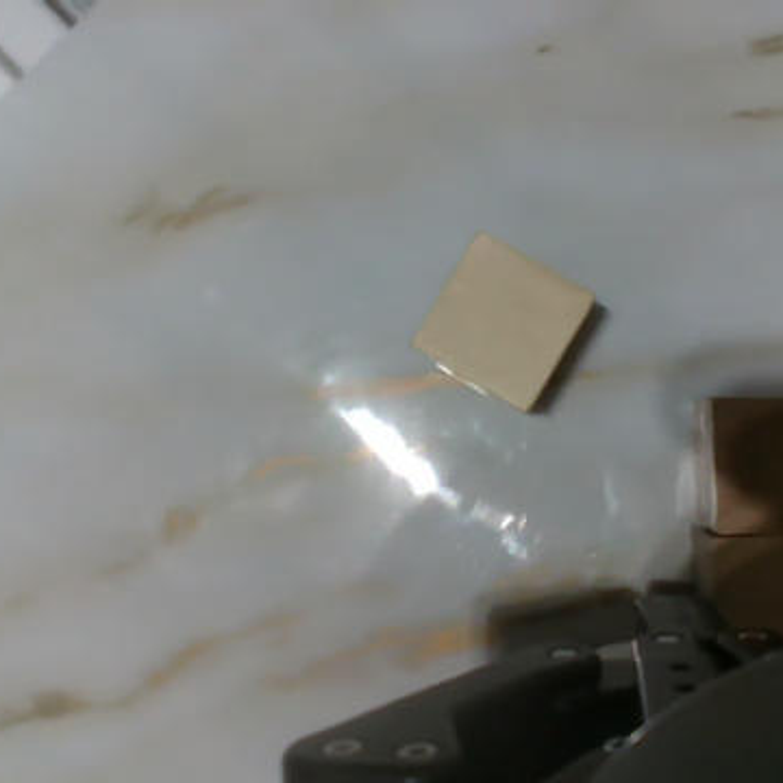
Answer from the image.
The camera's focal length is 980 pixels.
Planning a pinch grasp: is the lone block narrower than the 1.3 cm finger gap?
no
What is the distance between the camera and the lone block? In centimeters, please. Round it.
approximately 21 cm
